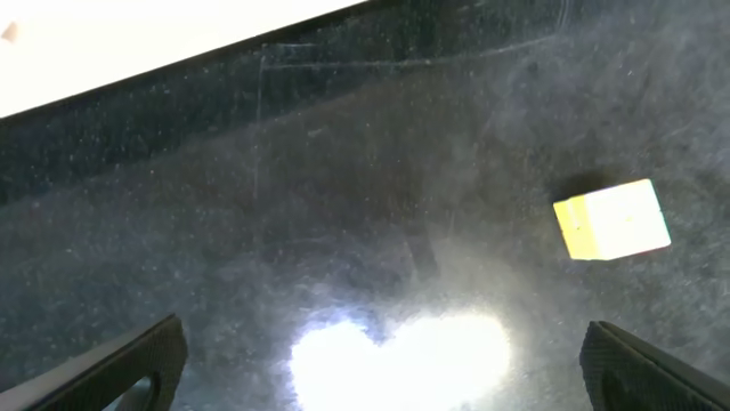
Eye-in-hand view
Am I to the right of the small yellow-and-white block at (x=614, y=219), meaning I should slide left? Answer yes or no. No
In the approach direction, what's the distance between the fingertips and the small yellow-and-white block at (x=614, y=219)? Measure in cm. 16.7
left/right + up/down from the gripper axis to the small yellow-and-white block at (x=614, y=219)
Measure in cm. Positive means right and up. 18.2, -6.3
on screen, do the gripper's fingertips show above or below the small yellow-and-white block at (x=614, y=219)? Below
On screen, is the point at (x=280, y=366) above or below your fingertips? Below
